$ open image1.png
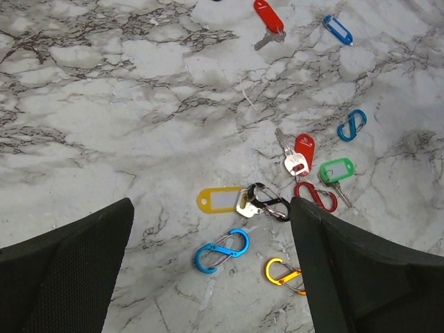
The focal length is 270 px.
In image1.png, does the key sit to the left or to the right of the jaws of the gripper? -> Right.
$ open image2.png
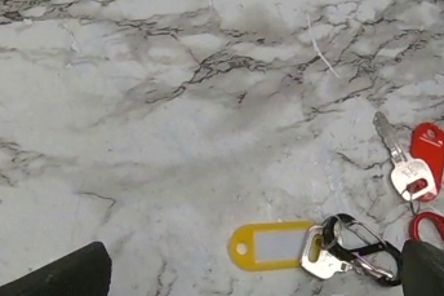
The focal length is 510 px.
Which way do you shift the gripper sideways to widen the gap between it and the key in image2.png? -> Left.
